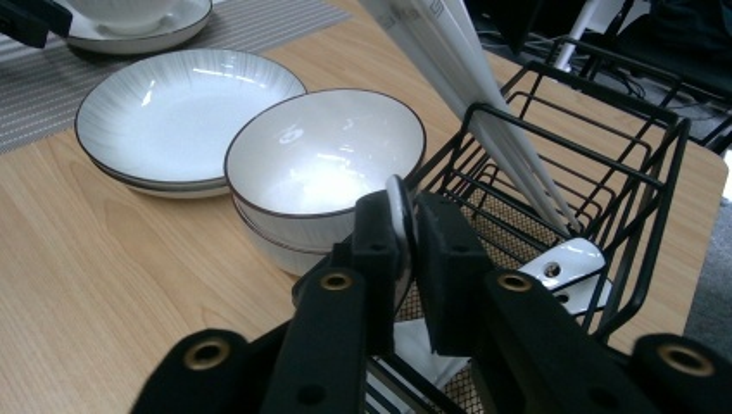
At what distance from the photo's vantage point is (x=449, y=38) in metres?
0.12

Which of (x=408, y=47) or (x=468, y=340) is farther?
(x=408, y=47)

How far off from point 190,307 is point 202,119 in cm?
17.9

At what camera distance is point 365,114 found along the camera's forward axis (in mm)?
246

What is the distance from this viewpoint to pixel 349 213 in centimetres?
17.9

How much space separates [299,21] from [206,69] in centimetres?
20.5

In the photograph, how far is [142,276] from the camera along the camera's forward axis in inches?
9.72

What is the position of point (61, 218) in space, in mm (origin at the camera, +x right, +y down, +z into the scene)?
(-221, 9, 271)

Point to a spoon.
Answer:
(399,216)

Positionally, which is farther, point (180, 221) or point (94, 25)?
point (94, 25)

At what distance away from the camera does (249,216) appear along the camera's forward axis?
0.20 m

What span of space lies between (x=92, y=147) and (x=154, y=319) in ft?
0.46

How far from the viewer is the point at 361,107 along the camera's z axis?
0.811 ft

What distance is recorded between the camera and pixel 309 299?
67 millimetres

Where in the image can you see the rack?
(605,156)

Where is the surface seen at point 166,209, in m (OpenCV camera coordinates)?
(-0.152, 0.002, 0.285)

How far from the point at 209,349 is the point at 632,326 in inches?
11.58

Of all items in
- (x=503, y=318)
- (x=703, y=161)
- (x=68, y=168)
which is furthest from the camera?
(x=703, y=161)

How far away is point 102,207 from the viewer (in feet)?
0.92
